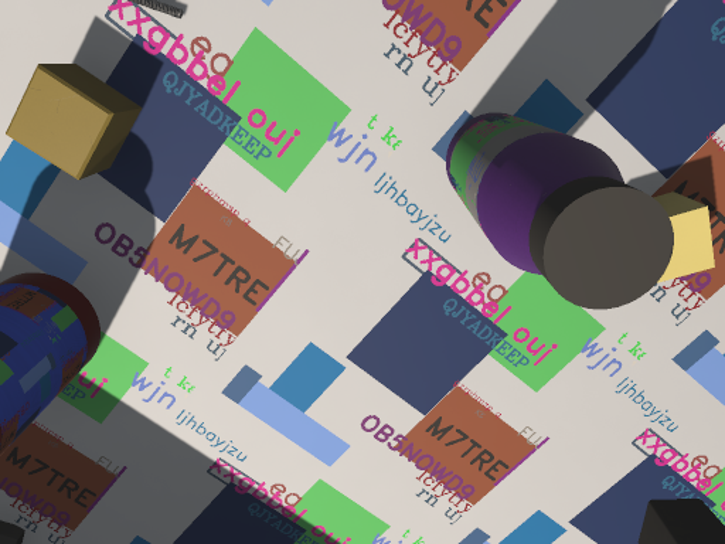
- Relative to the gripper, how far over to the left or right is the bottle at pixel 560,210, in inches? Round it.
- Best guess: 2 inches to the right.
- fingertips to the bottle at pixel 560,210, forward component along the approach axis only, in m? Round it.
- Roughly 0.05 metres.
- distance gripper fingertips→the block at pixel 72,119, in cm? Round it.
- Close to 20 centimetres.
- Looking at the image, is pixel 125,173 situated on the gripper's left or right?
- Left, I think.
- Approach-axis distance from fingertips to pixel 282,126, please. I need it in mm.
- Close to 189 millimetres.
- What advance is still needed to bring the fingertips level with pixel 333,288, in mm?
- 186 millimetres ahead.
